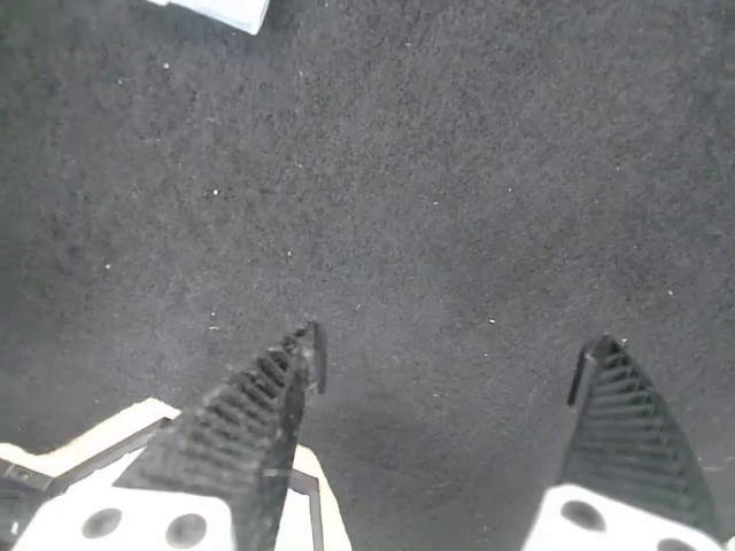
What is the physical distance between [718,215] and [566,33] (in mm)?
79

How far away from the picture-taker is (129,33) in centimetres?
14.9

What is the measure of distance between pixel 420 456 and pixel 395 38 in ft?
0.510

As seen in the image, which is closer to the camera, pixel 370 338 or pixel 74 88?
pixel 74 88

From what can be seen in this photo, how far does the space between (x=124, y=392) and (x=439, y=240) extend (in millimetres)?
131

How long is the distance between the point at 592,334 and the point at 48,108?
0.193m

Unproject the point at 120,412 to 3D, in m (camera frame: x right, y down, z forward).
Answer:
(-0.093, 0.056, 0.203)

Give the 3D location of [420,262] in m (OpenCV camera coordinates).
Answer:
(0.021, -0.002, 0.178)

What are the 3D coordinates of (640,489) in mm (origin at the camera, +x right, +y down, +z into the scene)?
(42, 33, 78)

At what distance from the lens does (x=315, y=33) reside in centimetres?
14.9

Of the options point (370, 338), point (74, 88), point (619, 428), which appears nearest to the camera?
point (619, 428)

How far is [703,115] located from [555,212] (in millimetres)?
51

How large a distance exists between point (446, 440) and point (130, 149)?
15.6 cm

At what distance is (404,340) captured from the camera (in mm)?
190

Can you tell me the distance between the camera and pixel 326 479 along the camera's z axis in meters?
0.217

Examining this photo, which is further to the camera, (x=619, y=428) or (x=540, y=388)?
(x=540, y=388)

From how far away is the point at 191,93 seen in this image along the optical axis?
15.6 cm

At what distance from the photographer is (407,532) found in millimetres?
229

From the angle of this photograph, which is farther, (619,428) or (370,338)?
(370,338)

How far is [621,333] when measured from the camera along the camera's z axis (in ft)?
0.615

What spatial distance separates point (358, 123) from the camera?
16.0 cm

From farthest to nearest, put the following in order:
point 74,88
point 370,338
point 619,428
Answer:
point 370,338
point 74,88
point 619,428

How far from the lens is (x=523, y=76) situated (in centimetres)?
15.4
